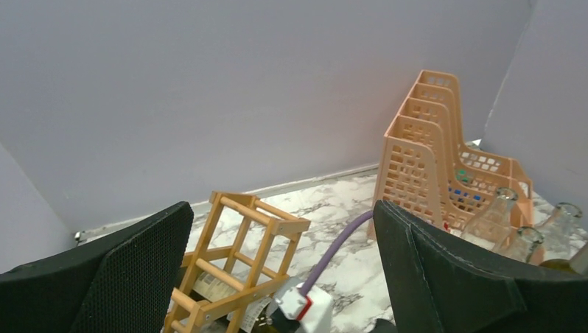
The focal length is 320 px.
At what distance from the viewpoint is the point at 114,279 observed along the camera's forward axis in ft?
0.283

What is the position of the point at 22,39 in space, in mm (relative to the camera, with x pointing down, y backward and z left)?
(-208, -522, 444)

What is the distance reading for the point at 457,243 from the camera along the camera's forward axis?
91 millimetres

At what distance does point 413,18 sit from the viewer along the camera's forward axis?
69.7 cm

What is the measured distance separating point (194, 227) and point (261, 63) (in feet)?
1.341

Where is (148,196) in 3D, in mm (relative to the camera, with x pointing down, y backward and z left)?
(72, -776, 353)

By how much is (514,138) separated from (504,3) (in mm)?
367

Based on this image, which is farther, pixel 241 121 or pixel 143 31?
pixel 241 121

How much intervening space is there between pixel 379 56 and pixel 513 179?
422mm

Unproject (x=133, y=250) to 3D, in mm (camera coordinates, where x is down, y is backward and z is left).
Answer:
(25, -96, 48)

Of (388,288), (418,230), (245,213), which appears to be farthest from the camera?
(245,213)

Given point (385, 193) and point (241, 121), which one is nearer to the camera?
point (385, 193)

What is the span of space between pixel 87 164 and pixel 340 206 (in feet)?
1.903

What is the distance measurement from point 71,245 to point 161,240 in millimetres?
823

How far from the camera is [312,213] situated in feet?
2.580

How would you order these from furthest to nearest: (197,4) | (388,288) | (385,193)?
1. (385,193)
2. (197,4)
3. (388,288)

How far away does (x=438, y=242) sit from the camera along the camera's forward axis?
0.093 m

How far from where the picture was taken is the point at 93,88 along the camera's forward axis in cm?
59.6

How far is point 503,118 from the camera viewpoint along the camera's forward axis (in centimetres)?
91.7

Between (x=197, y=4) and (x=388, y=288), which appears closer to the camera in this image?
(x=388, y=288)

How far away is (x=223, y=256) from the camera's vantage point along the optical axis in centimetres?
57.8

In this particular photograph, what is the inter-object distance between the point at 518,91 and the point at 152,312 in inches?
40.54

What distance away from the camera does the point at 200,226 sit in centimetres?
76.5
